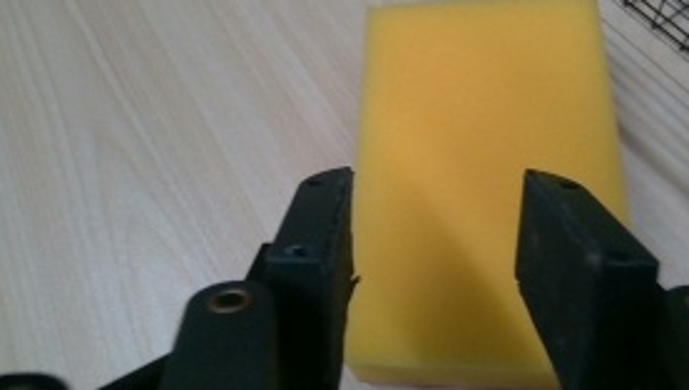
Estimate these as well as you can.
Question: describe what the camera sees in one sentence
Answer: A yellow foam sponge-like block sits on a light wood-grain surface between two black gripper fingers, with a bit of black wire mesh in the top right corner.

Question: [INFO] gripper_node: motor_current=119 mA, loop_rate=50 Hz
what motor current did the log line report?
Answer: 119 mA

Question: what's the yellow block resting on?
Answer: It's resting on the light-coloured surface.

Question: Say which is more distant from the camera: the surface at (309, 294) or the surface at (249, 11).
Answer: The surface at (249, 11)

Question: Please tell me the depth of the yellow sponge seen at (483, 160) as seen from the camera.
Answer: About 14.0cm

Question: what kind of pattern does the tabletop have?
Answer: It has a pale wood-grain pattern.

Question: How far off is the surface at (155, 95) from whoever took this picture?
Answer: About 21.2cm

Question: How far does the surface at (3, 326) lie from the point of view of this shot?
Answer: About 18.6cm

